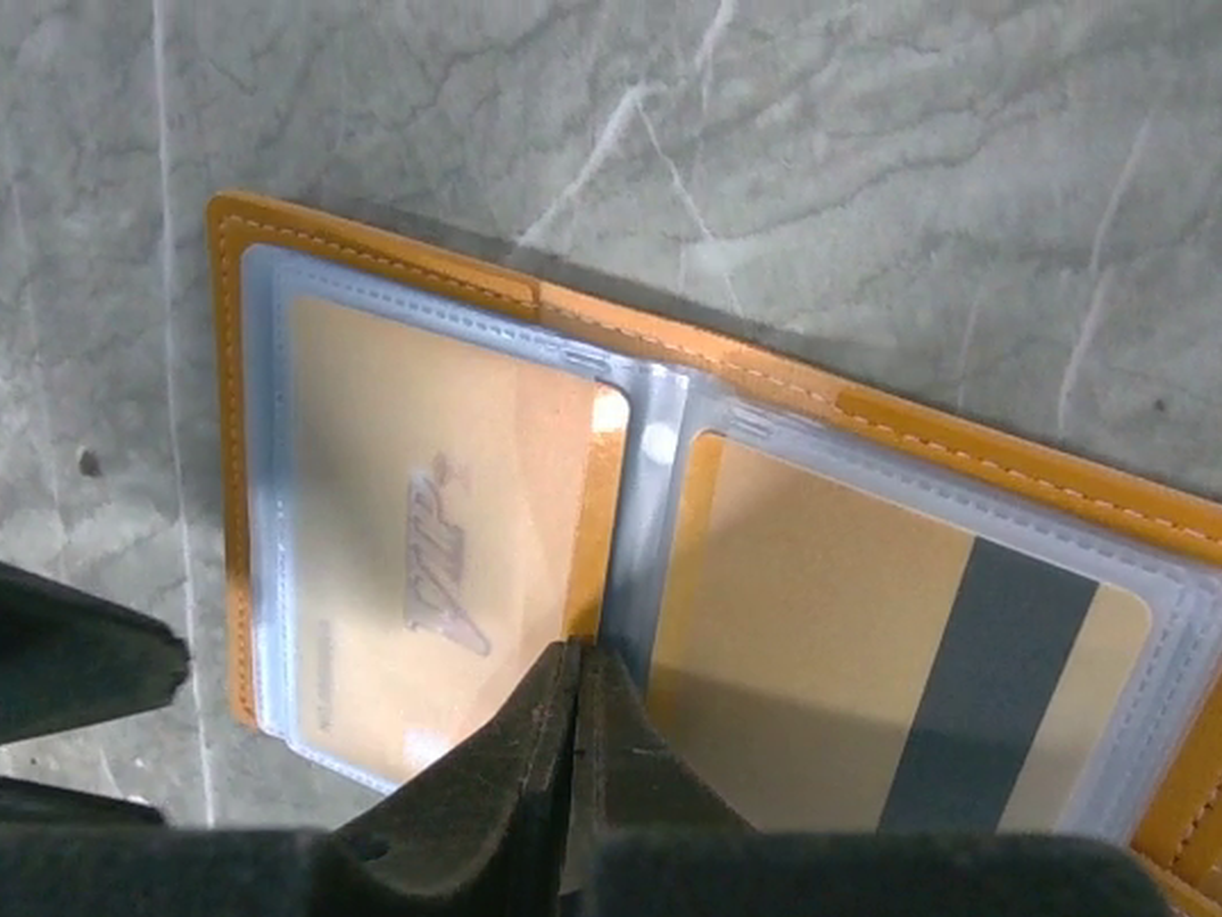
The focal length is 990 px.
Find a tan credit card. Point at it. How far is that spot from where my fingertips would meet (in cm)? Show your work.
Where the fingertips would meet: pixel (582, 666), depth: about 14.9 cm
Tan credit card: pixel (895, 665), depth: about 12.3 cm
Forward = object depth - fingertip depth = 12.3 - 14.9 = -2.6 cm
Right of the fingertips: about 4.0 cm
Down from the fingertips: about -0.3 cm
Straight-line distance = sqrt(forward^2 + right^2 + down^2) = sqrt((-2.6)^2 + 4.0^2 + (-0.3)^2) = 4.8 cm
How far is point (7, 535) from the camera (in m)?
0.229
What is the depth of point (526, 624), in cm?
15.2
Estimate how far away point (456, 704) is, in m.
0.165
